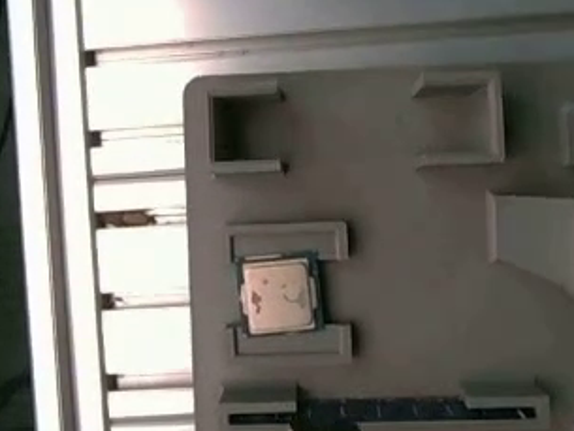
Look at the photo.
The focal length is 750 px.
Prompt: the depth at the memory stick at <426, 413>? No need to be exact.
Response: 34 cm

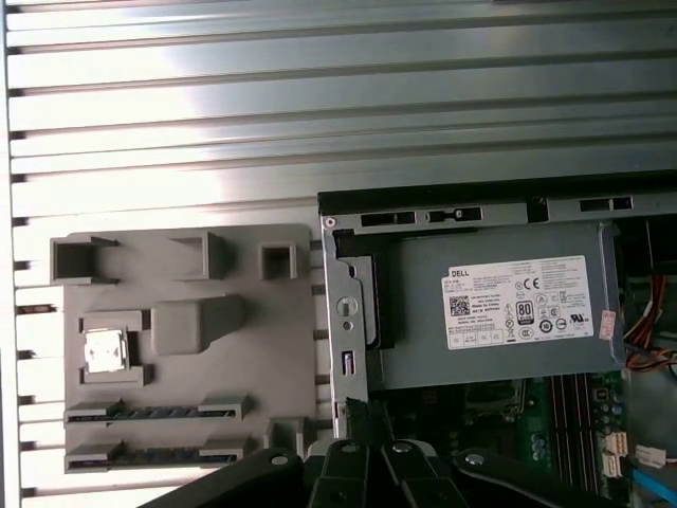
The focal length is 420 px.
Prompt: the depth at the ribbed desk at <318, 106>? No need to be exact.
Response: 38 cm

